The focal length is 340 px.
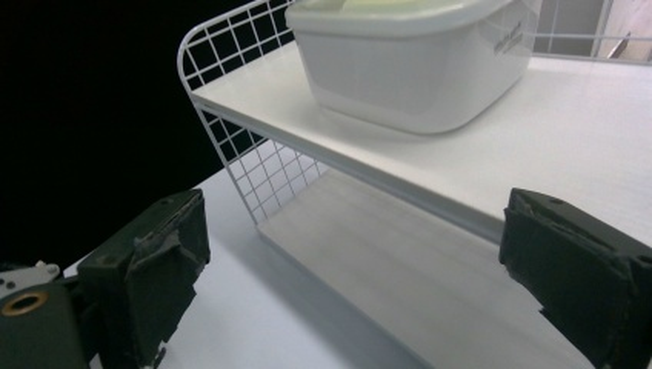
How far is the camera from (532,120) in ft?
0.554

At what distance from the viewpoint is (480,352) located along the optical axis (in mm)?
263

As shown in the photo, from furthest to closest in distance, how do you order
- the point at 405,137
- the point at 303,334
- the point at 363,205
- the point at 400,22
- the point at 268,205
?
the point at 268,205
the point at 363,205
the point at 303,334
the point at 405,137
the point at 400,22

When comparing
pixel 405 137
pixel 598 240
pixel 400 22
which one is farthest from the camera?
pixel 405 137

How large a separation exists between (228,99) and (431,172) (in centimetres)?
20.0

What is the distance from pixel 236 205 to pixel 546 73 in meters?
0.417

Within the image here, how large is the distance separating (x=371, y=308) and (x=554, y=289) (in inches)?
10.04

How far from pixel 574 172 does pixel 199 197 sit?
14.5 centimetres

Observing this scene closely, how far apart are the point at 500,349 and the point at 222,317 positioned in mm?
269

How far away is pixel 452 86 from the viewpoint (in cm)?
15.3

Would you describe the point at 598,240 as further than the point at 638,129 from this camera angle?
No

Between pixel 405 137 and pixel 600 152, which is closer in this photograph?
pixel 600 152

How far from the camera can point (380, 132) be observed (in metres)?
0.190

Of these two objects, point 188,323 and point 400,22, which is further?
point 188,323

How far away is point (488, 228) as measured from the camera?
13.2 cm

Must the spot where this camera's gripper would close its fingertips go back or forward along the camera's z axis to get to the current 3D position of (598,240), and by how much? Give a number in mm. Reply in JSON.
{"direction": "back", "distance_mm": 46}

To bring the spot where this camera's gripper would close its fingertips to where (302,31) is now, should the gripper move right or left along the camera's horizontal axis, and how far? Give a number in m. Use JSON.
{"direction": "left", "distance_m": 0.022}

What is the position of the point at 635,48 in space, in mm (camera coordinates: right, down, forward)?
(1599, -699, 1716)

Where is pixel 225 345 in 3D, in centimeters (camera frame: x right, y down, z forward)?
(-10.1, 16.3, 33.6)

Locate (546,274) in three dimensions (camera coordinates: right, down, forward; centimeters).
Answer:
(5.1, 2.1, 7.7)

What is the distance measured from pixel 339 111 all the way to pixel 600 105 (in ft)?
0.451

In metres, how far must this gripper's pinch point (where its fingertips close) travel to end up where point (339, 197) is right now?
0.329

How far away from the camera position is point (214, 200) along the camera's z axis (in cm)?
52.5

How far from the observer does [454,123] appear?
0.167 metres

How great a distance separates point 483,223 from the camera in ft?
0.436

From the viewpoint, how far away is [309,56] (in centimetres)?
19.8

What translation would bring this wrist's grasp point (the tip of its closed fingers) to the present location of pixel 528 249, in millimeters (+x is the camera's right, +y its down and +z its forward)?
(41, 10, -30)
